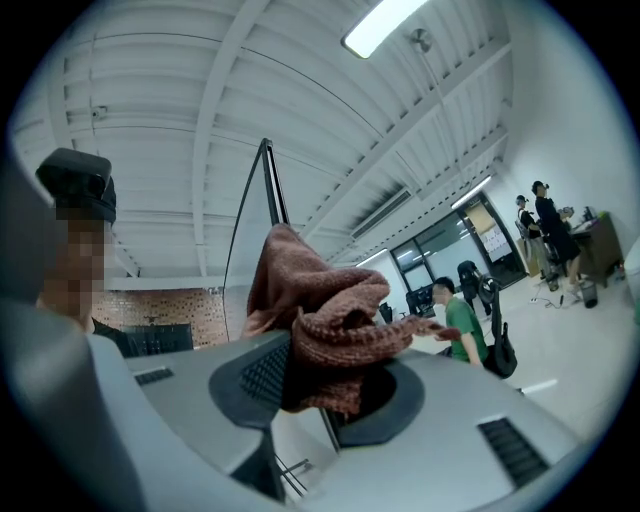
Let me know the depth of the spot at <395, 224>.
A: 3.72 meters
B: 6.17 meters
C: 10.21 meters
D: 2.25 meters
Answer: A
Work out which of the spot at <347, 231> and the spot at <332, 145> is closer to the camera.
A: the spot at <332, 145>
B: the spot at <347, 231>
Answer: A
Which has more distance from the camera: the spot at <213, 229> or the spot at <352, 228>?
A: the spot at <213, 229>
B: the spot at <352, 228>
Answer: B
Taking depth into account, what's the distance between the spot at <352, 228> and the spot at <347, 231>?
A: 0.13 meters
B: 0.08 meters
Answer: A
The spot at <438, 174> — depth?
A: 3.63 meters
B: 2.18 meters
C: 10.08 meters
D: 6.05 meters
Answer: B
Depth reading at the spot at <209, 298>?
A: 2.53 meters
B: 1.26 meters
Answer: A
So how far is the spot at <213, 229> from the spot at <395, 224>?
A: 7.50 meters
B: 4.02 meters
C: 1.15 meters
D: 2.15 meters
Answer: B
